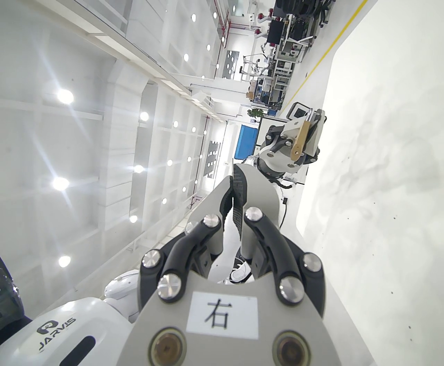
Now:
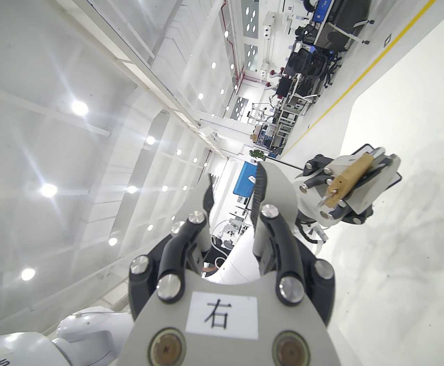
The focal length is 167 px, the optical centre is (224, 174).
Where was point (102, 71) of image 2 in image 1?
[78, 52]
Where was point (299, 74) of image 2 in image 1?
[290, 14]
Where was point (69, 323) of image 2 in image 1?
[113, 286]
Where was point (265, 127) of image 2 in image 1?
[261, 81]
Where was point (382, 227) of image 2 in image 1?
[346, 178]
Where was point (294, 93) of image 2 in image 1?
[287, 38]
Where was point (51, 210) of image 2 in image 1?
[68, 201]
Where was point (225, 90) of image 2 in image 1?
[211, 45]
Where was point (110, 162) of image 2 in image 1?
[110, 146]
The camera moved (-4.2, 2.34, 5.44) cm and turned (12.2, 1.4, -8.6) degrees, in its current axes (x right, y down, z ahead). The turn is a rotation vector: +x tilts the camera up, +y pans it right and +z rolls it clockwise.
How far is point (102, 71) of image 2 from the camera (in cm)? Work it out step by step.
In image 1: (78, 52)
Lens distortion: too large to triangulate
Depth by eye ≈ 302.4 cm
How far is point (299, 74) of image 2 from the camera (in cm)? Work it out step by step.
In image 1: (290, 14)
Lens distortion: too large to triangulate
Depth by eye ≈ 429.7 cm
